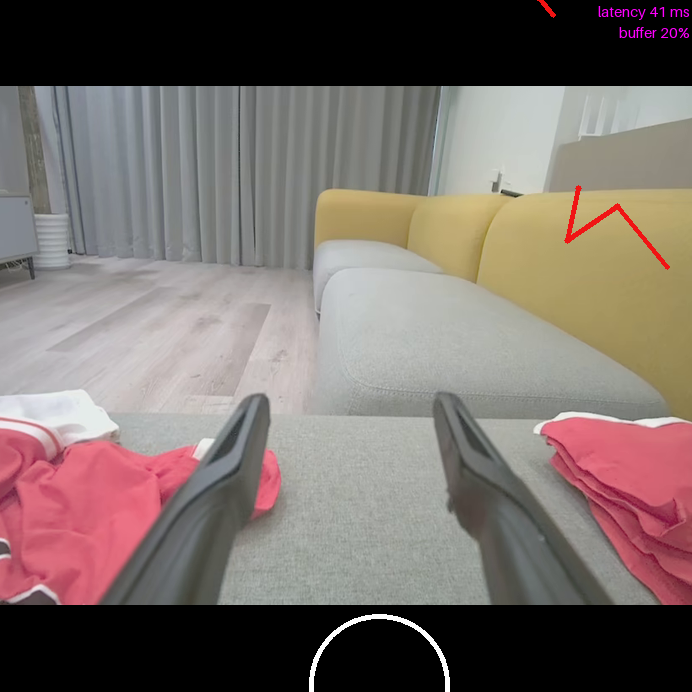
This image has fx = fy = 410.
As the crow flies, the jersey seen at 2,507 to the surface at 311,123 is 142.1 inches.
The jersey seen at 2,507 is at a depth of 9.8 inches.
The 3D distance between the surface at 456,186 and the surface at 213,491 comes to 121.6 inches.
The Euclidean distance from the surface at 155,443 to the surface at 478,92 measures 114.9 inches.
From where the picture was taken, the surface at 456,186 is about 112.1 inches away.
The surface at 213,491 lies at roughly 2.6 inches from the camera.
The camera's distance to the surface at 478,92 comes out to 101.1 inches.
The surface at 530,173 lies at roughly 74.2 inches from the camera.
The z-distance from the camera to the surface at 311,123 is 131.8 inches.
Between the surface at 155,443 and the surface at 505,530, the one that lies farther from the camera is the surface at 155,443.
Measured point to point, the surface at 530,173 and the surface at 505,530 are 84.4 inches apart.
